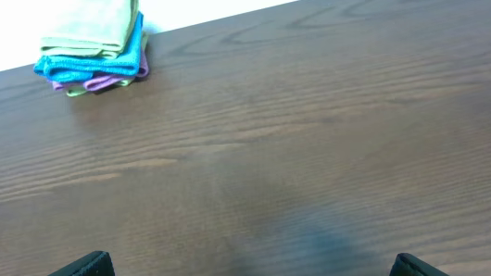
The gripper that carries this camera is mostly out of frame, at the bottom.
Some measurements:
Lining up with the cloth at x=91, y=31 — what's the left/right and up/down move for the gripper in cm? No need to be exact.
Go 20 centimeters to the left and 5 centimeters up.
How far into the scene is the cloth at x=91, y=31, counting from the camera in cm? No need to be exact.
The cloth at x=91, y=31 sits about 38 centimeters away.
